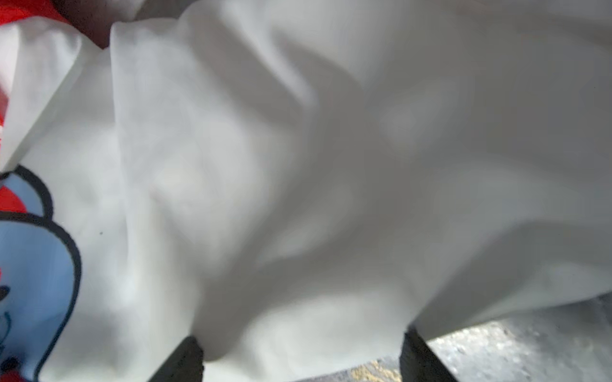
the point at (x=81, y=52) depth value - 14 centimetres
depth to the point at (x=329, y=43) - 10 centimetres
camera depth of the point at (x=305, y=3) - 10 centimetres
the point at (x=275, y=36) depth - 10 centimetres
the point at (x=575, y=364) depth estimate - 10 centimetres
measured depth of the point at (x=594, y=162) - 8 centimetres
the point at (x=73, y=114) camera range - 13 centimetres
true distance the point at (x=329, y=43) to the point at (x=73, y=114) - 11 centimetres
